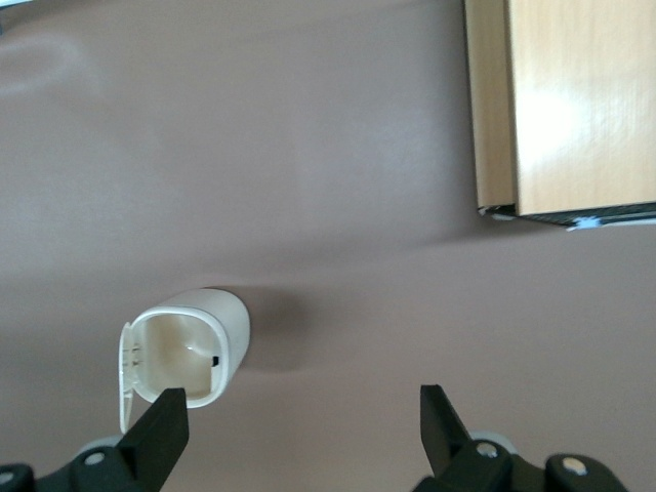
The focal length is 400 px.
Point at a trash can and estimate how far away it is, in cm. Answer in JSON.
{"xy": [190, 359], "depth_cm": 61.2}
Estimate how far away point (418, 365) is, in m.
0.609
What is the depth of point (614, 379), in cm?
59.1
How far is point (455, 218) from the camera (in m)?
0.575
